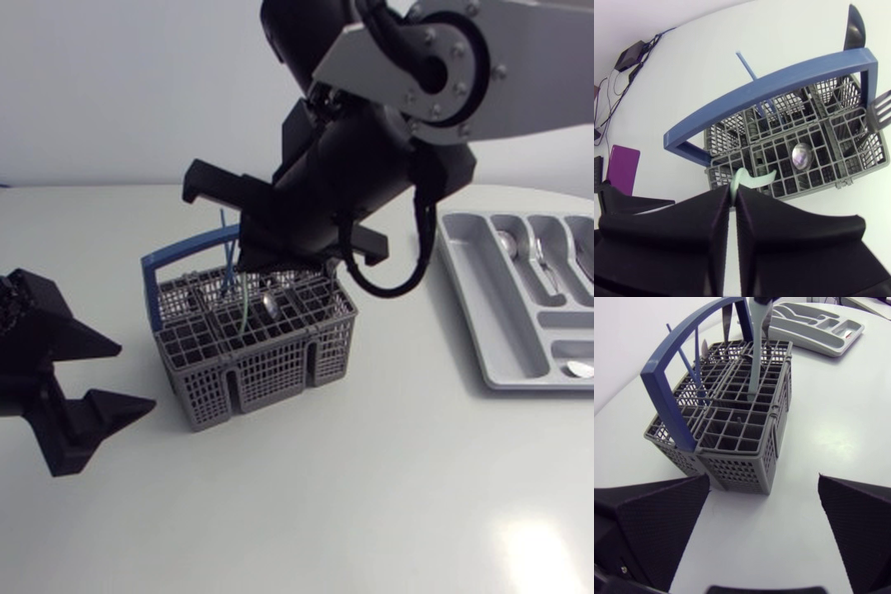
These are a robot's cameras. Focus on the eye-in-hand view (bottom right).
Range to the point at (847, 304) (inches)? About 36 in
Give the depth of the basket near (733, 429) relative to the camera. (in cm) About 18 cm
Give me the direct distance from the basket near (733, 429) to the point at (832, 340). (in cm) About 45 cm
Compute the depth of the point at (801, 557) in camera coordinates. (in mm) About 203 mm
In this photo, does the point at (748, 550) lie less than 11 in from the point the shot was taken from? Yep
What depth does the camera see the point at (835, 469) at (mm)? About 255 mm
